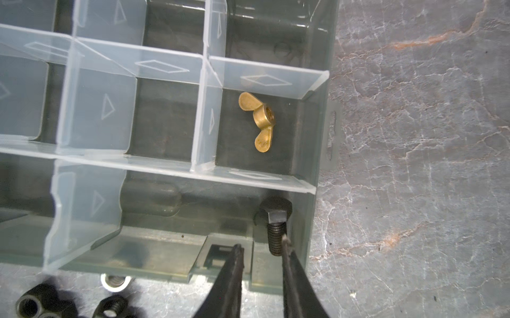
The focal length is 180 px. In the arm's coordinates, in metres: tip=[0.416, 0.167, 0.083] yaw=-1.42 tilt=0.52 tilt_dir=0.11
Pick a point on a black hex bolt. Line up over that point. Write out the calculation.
Black hex bolt: at (276, 220)
Spot straight below the gripper: (262, 220)
Error right in the picture ≈ 0.010 m
Error up in the picture ≈ 0.008 m
Picture right, in the arm's axes = (cos(yaw), sin(yaw)) = (cos(-1.42), sin(-1.42)) = (0.150, -0.989)
Picture up, in the arm's axes = (-sin(yaw), cos(yaw)) = (0.989, 0.150)
Move = error right × picture right + error up × picture up = 0.010 × (0.150, -0.989) + 0.008 × (0.989, 0.150) = (0.009, -0.009) m
Target = tip + move = (0.416, 0.167) + (0.009, -0.009) = (0.425, 0.158) m
Length of the move = √(0.009² + (-0.009)²) = 0.013 m
Lined up to begin with (within 0.02 m)? 0.013 < 0.02, so yes
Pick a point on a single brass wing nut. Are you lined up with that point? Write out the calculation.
Single brass wing nut: at (259, 121)
Spot straight below the gripper: (262, 220)
Error right in the picture ≈ -0.003 m
Error up in the picture ≈ 0.079 m
Picture right, in the arm's axes = (cos(yaw), sin(yaw)) = (cos(-1.42), sin(-1.42)) = (0.150, -0.989)
Picture up, in the arm's axes = (-sin(yaw), cos(yaw)) = (0.989, 0.150)
Move = error right × picture right + error up × picture up = -0.003 × (0.150, -0.989) + 0.079 × (0.989, 0.150) = (0.078, 0.015) m
Target = tip + move = (0.416, 0.167) + (0.078, 0.015) = (0.494, 0.182) m
Length of the move = √(0.078² + 0.015²) = 0.079 m
Lined up (within 0.02 m)? 0.079 ≥ 0.02, so no
